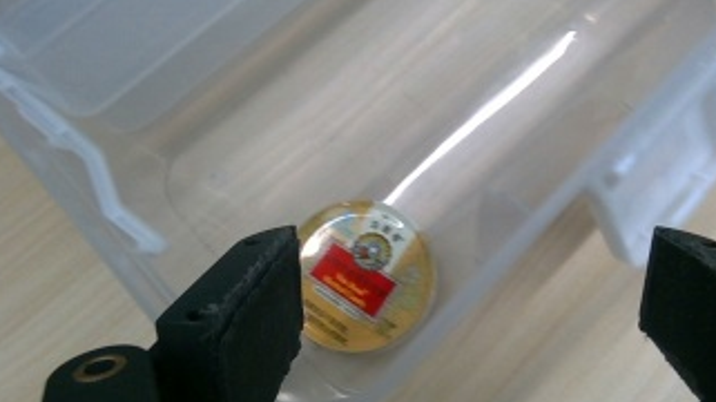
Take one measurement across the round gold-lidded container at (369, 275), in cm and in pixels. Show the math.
Physical size ≈ 6.7 cm
Edges: (365, 201), (372, 348)
Apparent size = √((372 - 365)² + (348 - 201)²) = 147 px
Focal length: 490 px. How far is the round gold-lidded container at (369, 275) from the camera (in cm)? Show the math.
Distance from the camera = focal length × physical size / apparent size = 490 × 6.7 / 147 = 22.3 cm
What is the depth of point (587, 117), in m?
0.265
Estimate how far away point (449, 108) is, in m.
0.270
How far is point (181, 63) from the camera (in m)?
0.287
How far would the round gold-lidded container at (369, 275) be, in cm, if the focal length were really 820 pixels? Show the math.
Distance from the camera = focal length × physical size / apparent size = 820 × 6.7 / 147 = 37.4 cm
